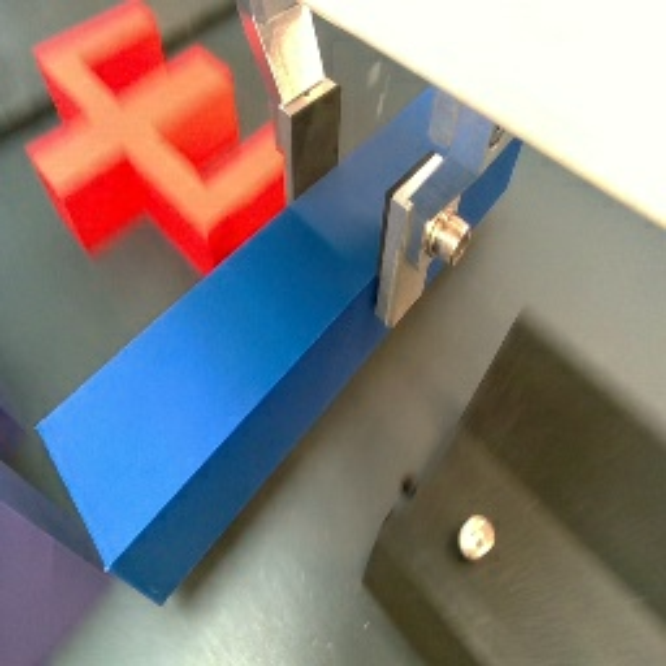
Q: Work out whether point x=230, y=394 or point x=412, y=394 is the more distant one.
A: point x=412, y=394
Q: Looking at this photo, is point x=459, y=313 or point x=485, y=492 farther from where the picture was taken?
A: point x=459, y=313
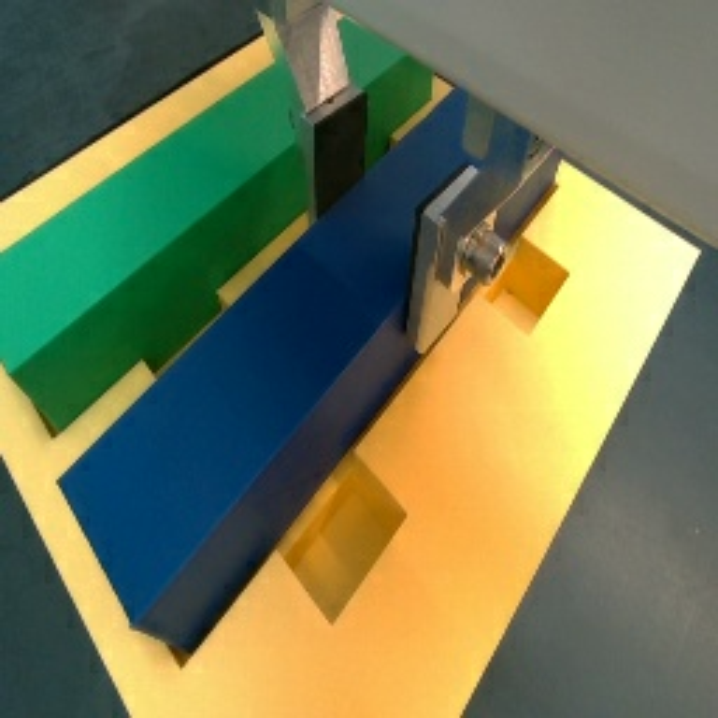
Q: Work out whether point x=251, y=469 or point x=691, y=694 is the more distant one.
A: point x=691, y=694
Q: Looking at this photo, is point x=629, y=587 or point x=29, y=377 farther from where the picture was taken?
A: point x=629, y=587
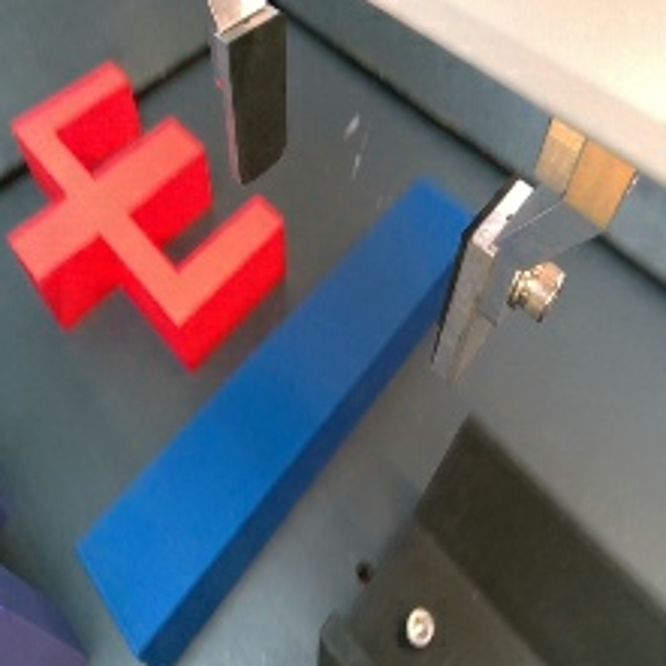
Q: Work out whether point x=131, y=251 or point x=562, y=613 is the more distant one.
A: point x=131, y=251
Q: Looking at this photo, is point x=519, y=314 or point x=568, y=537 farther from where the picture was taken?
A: point x=519, y=314
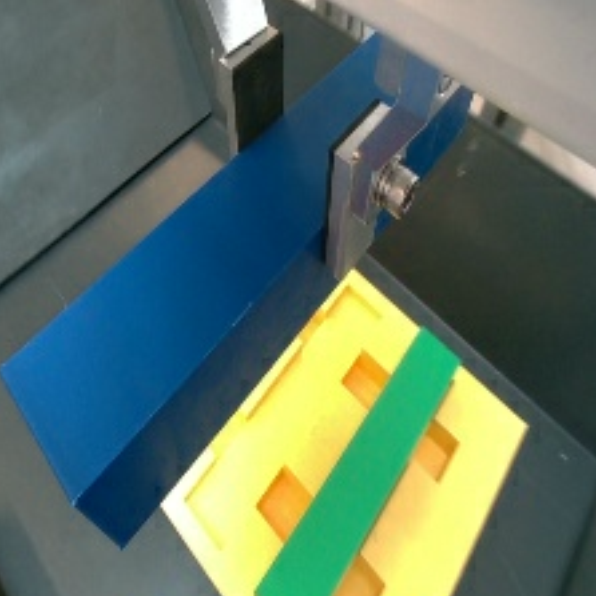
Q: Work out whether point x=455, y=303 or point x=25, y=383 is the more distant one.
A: point x=455, y=303
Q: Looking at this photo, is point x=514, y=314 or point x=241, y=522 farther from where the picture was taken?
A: point x=514, y=314
